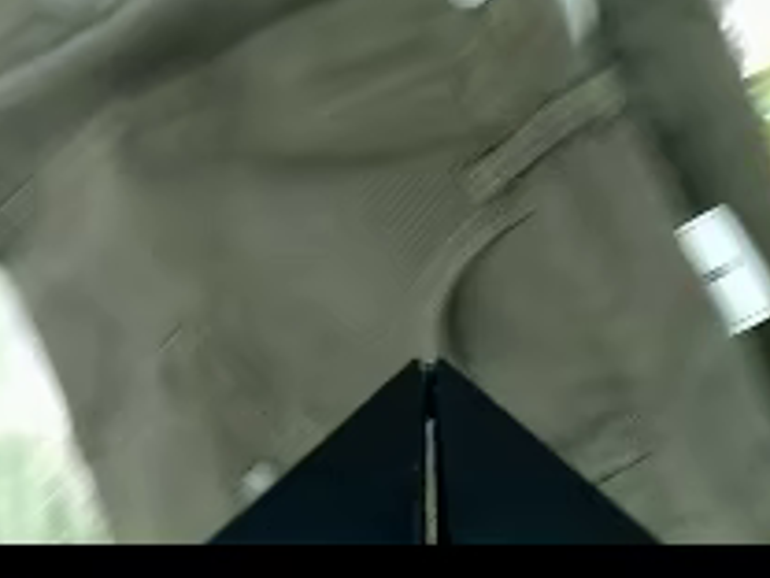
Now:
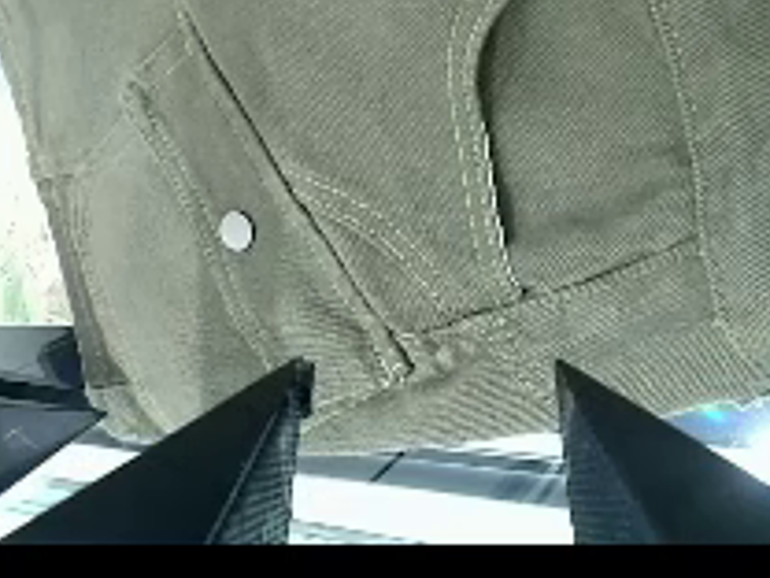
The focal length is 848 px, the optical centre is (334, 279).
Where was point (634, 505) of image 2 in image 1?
on the gripper
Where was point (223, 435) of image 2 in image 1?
on the gripper
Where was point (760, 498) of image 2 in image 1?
on the gripper
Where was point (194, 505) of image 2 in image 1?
on the gripper
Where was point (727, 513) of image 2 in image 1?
on the gripper
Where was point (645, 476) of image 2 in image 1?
on the gripper
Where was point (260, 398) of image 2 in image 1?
on the gripper
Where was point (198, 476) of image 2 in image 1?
on the gripper
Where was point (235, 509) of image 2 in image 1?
on the gripper
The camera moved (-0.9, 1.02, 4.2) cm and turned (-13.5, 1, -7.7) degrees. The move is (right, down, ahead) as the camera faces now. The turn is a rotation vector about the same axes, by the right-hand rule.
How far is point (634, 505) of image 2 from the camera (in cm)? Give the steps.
Same point in image 1: it moves with the camera, so can't triangulate
Estimated depth ~ 12.1 cm
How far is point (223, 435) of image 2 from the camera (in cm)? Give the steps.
Same point in image 1: it moves with the camera, so can't triangulate
Estimated depth ~ 12.9 cm
